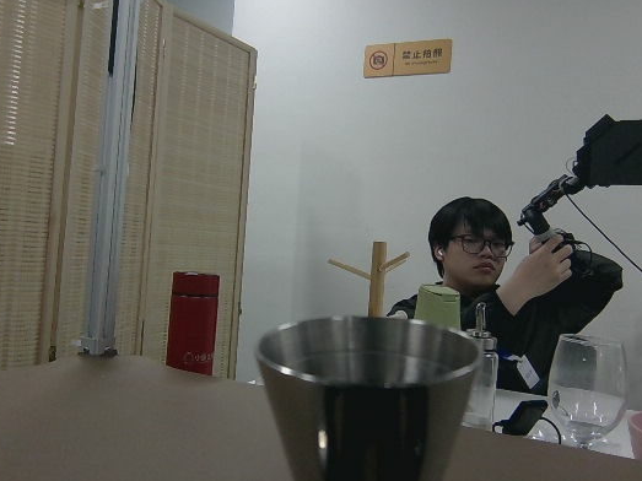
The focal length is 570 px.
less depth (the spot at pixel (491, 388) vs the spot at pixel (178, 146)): spot at pixel (491, 388)
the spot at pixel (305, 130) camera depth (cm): 280
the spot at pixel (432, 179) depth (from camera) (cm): 253
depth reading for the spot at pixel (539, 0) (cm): 240
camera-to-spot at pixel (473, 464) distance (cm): 47
